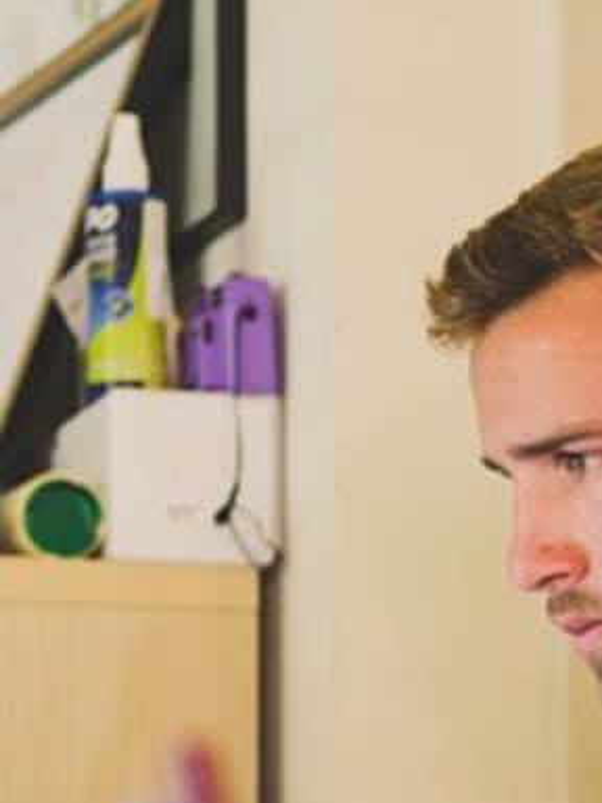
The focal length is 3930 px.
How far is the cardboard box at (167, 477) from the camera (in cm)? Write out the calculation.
Opposite edges: (51, 467), (283, 467)
Real size ≈ 11.3 cm
Size in pixels = 283 − 51 = 232 px
Depth = focal length × real size / size in pixels = 3930 × 11.3 / 232 = 191.4 cm
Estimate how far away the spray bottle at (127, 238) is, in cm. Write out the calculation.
Opposite edges: (128, 112), (128, 387)
Real size ≈ 13.8 cm
Size in pixels = 387 − 112 = 275 px
Depth = focal length × real size / size in pixels = 3930 × 13.8 / 275 = 197.2 cm
